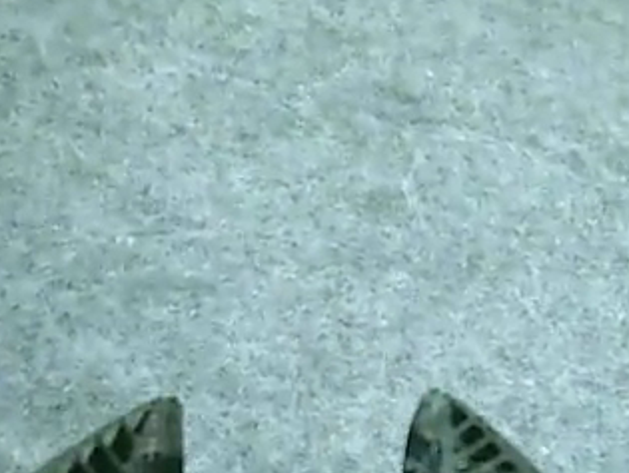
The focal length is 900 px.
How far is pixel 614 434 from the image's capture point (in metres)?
0.232

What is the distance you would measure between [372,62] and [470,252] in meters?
0.059

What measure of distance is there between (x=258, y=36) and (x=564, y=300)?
107mm

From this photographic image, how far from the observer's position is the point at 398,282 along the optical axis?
9.05 inches

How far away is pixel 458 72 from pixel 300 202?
0.064 metres

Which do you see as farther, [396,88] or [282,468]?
[396,88]

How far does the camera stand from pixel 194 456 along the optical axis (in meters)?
0.200

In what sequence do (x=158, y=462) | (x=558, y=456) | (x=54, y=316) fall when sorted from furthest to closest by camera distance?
1. (x=558, y=456)
2. (x=54, y=316)
3. (x=158, y=462)

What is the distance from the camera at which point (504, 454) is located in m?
0.114

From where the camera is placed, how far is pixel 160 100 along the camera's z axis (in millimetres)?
228

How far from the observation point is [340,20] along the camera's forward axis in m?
0.253

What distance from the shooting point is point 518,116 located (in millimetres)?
259

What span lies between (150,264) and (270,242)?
0.031 m

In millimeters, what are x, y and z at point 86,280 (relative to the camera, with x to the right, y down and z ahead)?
(-53, 10, 207)

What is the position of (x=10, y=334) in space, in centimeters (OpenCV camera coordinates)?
(-6.8, 2.2, 19.7)

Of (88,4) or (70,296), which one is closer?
(70,296)

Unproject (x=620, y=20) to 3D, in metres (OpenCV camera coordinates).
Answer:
(0.092, -0.065, 0.283)

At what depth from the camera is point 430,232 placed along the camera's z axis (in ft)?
0.779

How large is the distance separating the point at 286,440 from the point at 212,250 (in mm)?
49

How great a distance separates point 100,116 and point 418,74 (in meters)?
0.089

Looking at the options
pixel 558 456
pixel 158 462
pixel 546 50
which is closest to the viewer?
pixel 158 462

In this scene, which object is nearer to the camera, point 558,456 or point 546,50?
point 558,456

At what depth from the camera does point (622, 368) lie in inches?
9.43
